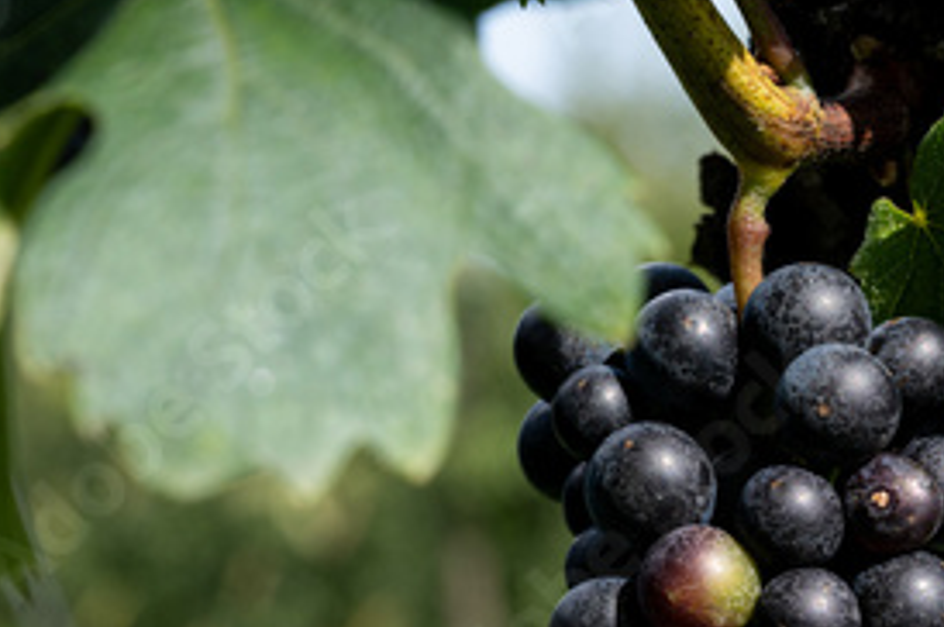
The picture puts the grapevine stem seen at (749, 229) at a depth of 31 cm.
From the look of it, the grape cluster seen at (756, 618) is 30 cm from the camera.
